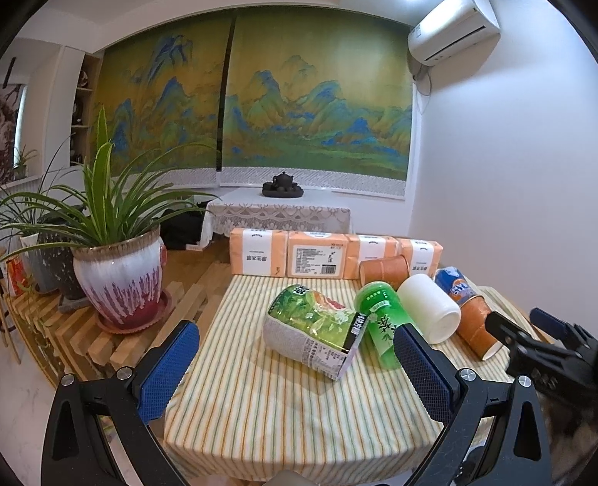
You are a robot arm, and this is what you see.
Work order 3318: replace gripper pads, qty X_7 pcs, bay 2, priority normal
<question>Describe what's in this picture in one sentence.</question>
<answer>A gripper with dark blue pads reaches over a striped tablecloth holding a green package, a green bottle-like container, some cups and a row of orange and white packs, with a potted plant on the left and landscape-painted blinds behind.</answer>
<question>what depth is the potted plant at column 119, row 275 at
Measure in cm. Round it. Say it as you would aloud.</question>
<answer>Twenty-four centimetres.</answer>
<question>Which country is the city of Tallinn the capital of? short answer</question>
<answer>Estonia</answer>
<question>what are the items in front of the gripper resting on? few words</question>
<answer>A table with a striped cloth</answer>
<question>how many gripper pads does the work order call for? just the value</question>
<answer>X_7 pcs</answer>
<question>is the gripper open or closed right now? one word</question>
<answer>Open</answer>
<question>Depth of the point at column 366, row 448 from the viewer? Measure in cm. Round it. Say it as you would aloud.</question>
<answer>Fifteen centimetres.</answer>
